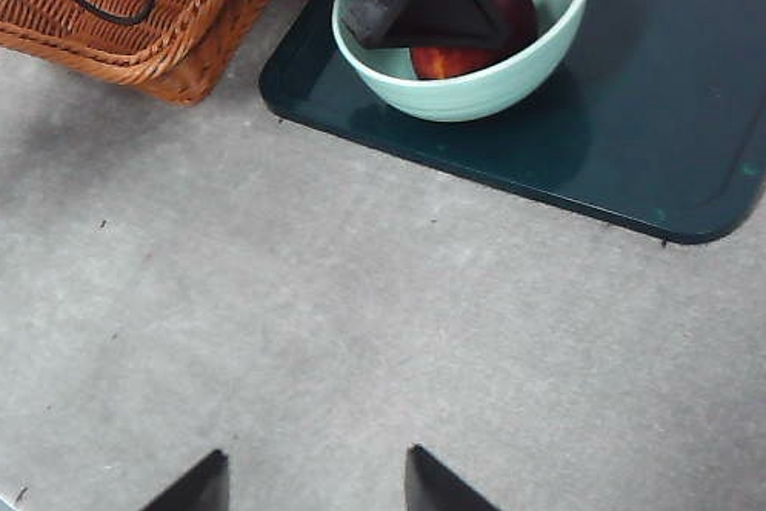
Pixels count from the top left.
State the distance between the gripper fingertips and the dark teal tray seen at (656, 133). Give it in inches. 11.0 inches.
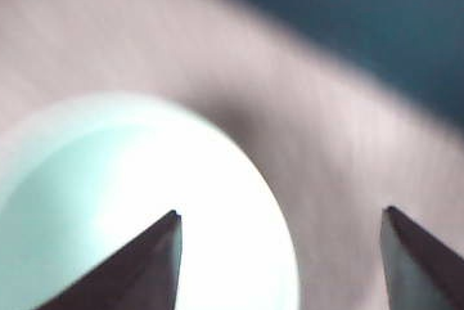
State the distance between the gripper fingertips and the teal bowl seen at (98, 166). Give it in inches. 4.9 inches.
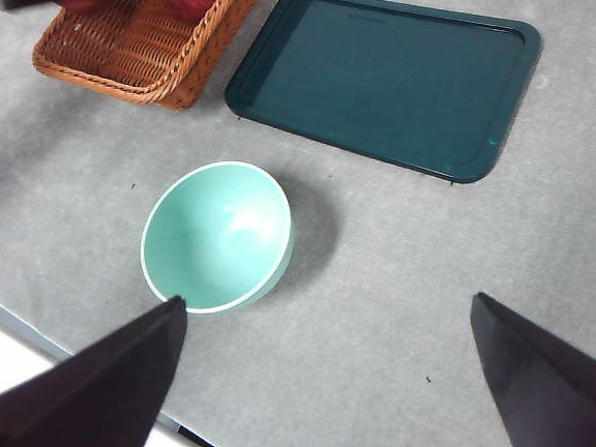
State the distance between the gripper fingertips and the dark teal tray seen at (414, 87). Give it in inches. 13.1 inches.
